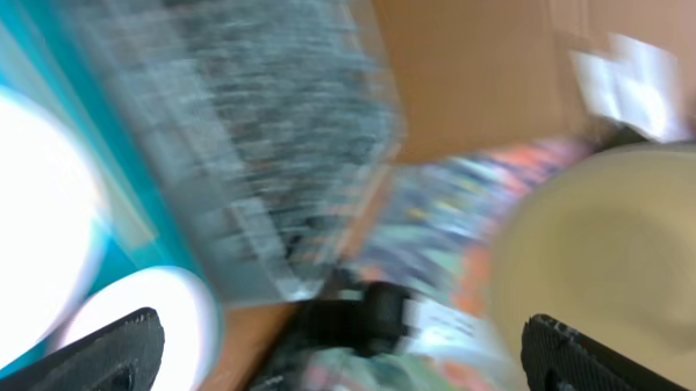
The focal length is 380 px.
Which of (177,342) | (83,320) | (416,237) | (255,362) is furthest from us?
(416,237)

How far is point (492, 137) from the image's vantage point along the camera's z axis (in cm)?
87.7

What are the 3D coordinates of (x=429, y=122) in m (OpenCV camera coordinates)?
(0.196, -0.177, 0.914)

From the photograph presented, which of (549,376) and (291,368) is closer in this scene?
(549,376)

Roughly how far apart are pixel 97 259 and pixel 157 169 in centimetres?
9.2

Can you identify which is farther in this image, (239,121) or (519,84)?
(519,84)

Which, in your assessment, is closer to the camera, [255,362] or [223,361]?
[223,361]

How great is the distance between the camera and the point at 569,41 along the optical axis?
73.6 cm

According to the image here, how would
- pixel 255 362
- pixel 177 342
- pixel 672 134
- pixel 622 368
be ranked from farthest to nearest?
pixel 672 134 > pixel 255 362 > pixel 177 342 > pixel 622 368

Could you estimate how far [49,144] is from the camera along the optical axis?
0.278 metres

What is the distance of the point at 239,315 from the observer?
449mm

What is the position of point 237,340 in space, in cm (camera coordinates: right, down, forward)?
(-13.0, 17.0, 44.0)

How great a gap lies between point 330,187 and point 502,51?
1.597 ft

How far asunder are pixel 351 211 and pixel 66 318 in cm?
34.4

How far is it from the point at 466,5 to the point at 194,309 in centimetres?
75.7

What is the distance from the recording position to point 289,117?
0.567 metres

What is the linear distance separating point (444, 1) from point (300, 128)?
0.450 m

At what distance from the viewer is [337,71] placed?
72.5 cm

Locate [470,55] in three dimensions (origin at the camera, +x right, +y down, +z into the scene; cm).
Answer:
(26.2, -30.2, 81.1)

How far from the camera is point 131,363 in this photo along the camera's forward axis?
0.267 ft

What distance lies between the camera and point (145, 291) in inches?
12.31

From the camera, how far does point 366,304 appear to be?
1.561 feet

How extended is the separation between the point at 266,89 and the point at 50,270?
0.339m
